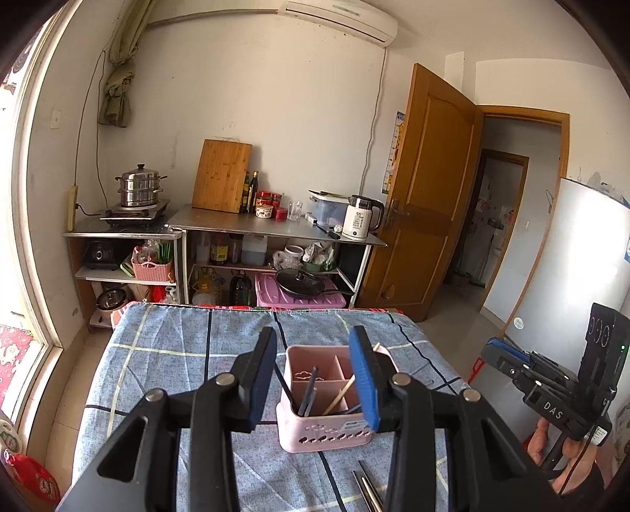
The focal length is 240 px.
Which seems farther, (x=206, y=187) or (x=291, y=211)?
(x=291, y=211)

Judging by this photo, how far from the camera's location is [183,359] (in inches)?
15.50

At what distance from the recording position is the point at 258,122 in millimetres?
1304

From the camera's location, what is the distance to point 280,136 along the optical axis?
4.543 feet

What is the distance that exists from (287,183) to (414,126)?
923 mm

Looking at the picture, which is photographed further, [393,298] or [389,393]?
[393,298]

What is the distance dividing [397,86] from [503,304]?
256.9cm

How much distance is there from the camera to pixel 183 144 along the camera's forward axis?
1.215 meters

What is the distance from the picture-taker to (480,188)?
270.8 centimetres

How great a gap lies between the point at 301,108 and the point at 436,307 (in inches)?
91.23

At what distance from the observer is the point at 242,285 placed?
5.265 feet

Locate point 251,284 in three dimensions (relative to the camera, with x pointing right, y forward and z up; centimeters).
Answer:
(-41.0, 163.3, -9.2)

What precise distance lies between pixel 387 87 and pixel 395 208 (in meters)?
0.995

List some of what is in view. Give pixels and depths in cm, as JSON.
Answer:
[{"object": "caddy", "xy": [323, 427], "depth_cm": 26.5}]

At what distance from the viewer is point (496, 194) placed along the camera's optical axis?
278.4cm

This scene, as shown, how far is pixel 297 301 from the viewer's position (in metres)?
1.402

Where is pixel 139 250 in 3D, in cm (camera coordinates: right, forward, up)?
(-90.7, 104.3, 10.8)

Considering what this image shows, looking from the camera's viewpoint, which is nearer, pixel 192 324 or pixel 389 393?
pixel 389 393
